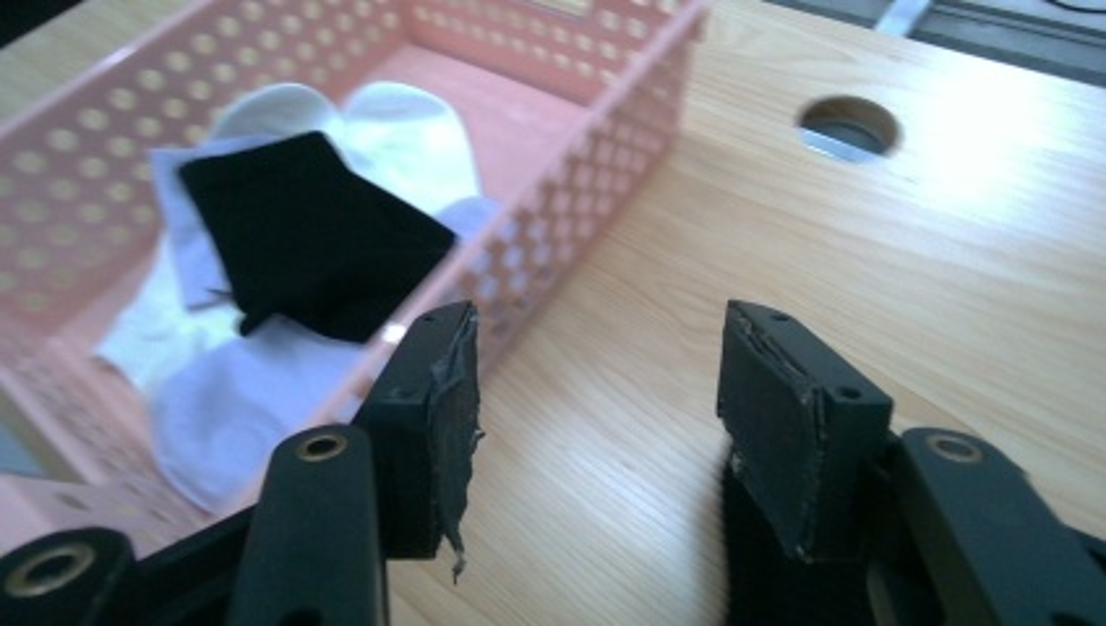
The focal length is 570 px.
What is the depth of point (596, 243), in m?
0.266
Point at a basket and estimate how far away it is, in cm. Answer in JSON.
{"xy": [559, 76], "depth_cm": 31.1}
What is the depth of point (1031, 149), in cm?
26.7
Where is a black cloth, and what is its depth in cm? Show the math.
Pixel: (327, 246)
Endpoints: (228, 270), (404, 203)
Span in the image = sqrt((404 - 228)**2 + (270 - 203)**2) = 188 px
Actual span ~ 8.1 cm
Depth = focal length * actual span / span in the image = 570 * 8.1 / 188 = 24.6 cm
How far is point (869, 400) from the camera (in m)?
0.070
